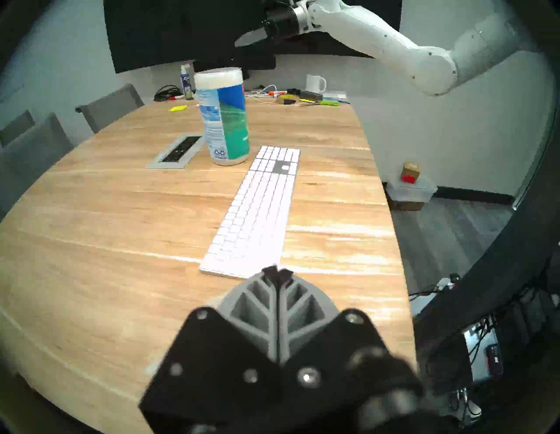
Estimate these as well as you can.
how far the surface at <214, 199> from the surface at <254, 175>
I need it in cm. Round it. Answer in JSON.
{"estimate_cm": 11}

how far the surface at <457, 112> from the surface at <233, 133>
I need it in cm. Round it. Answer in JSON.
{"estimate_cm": 156}

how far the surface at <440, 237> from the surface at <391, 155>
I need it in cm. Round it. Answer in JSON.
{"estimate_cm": 67}

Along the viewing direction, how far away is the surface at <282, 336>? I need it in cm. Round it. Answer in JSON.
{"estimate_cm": 7}

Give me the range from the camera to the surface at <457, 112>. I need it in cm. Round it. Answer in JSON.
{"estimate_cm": 119}

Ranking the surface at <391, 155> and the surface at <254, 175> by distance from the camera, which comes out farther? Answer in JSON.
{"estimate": "surface at <391, 155>"}

